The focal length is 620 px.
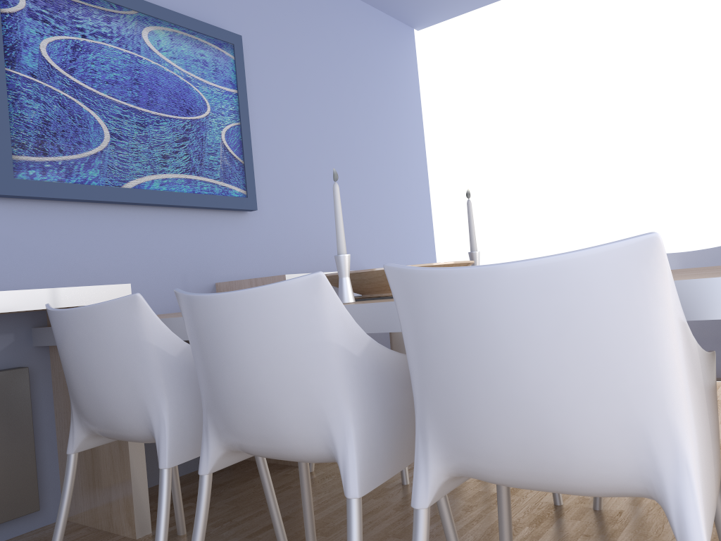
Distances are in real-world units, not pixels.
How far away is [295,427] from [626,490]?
1.99 feet

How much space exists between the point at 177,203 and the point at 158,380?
4.63ft

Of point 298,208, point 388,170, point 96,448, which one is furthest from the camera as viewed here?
point 388,170

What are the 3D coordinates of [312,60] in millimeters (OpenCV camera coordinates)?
(-291, -1263, 3765)

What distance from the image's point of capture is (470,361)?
3.11 feet

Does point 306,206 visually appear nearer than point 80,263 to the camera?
No

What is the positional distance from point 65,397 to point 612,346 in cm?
205

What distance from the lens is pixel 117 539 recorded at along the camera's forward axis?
2068 mm

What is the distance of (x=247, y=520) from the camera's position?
2.13m

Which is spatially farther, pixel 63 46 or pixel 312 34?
pixel 312 34

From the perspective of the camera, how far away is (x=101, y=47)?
100 inches

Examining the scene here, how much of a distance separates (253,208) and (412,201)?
1.68 meters

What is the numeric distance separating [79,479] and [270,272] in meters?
1.41

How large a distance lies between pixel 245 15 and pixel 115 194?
1.38 meters

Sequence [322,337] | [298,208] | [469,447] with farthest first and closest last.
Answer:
[298,208] > [322,337] > [469,447]

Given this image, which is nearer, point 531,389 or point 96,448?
point 531,389

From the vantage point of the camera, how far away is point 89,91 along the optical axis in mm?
2488

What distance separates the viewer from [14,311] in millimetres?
1804

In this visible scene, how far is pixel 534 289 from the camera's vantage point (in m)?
0.87

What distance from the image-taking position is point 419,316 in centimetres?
101

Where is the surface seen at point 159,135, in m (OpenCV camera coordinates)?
(-0.88, -0.59, 2.74)

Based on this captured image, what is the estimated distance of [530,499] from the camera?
2.07m

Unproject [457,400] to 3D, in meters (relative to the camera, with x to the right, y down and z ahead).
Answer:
(0.15, 0.21, 0.99)
